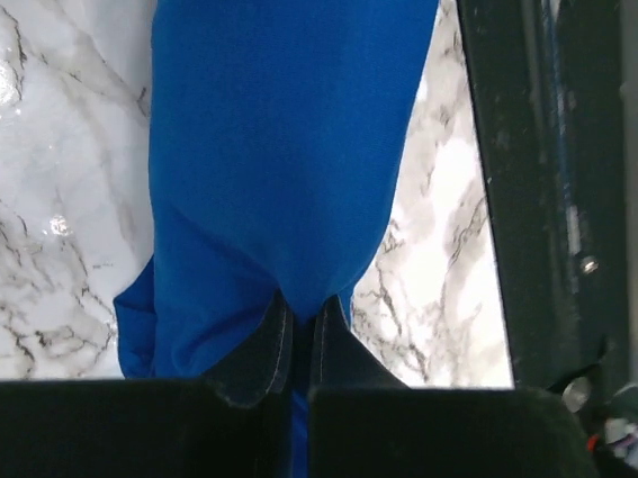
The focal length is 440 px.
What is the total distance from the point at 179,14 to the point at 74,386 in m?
0.12

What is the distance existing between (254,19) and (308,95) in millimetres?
24

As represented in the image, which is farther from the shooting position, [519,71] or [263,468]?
[519,71]

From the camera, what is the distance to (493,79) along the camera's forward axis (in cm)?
24.1

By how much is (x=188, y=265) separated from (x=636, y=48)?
31.8 cm

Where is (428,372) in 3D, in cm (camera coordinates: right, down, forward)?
(6.6, 8.1, 26.3)

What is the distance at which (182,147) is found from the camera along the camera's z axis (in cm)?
12.4

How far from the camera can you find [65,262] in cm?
16.9

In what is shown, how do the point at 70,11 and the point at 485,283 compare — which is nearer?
the point at 70,11

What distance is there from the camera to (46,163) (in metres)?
0.16

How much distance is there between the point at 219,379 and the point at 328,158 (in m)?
0.06

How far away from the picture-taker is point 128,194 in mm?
174

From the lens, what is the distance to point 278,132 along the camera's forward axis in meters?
0.11

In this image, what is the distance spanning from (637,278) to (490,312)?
15.7cm

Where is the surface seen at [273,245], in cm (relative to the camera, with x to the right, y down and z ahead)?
(-1.2, 0.2, 11.8)

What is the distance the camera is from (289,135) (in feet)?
0.37

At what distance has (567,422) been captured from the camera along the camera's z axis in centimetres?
3.1

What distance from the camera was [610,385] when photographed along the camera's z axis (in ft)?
1.16

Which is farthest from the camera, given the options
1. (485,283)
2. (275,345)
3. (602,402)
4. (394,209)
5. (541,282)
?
(602,402)

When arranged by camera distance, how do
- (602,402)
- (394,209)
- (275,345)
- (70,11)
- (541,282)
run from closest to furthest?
1. (275,345)
2. (70,11)
3. (394,209)
4. (541,282)
5. (602,402)

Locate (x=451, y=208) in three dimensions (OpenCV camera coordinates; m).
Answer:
(0.075, -0.017, 0.246)

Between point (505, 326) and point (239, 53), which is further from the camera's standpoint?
point (505, 326)

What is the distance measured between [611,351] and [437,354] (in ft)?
0.60
